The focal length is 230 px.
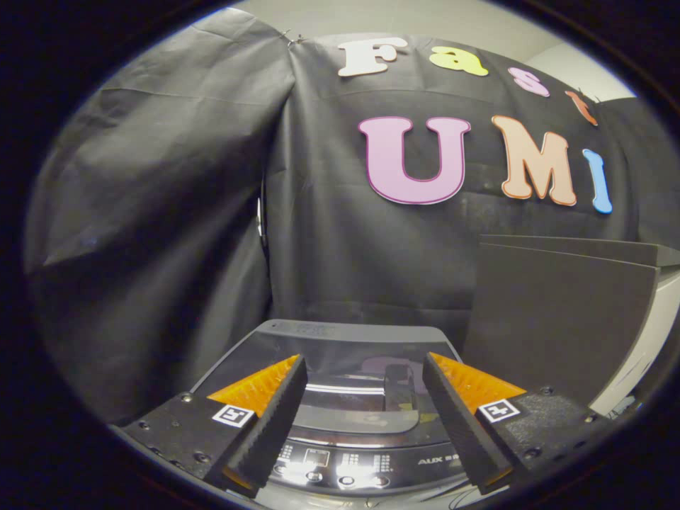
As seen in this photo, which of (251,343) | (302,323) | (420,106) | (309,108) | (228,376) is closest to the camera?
(228,376)

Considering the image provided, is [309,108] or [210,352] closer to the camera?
[210,352]

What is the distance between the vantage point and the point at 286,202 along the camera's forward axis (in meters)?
0.538

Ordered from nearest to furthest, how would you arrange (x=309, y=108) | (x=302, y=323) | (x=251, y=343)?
(x=251, y=343), (x=302, y=323), (x=309, y=108)

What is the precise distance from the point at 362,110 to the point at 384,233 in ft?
1.388

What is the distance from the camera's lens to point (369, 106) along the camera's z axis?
541 millimetres

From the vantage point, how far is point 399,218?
0.569m

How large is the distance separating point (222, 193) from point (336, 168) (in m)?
0.307

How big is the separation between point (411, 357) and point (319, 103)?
78.7 cm

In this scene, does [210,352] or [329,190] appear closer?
[210,352]

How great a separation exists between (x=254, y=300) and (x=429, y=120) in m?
0.698

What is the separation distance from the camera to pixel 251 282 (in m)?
0.526

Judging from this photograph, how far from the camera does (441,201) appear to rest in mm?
535

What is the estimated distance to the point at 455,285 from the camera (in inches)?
21.93

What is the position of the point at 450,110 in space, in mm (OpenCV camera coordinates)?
(289, -476, 478)

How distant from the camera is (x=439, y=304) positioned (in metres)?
0.573

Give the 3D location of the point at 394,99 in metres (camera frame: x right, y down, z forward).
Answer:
(0.136, -0.524, 0.517)

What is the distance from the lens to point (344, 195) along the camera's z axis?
59.3 centimetres

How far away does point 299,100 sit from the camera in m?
0.549

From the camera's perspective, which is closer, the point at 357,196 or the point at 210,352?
the point at 210,352

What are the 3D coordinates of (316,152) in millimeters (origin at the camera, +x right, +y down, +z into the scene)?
(-72, -325, 586)

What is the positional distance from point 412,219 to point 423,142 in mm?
248

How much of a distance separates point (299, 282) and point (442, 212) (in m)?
0.420
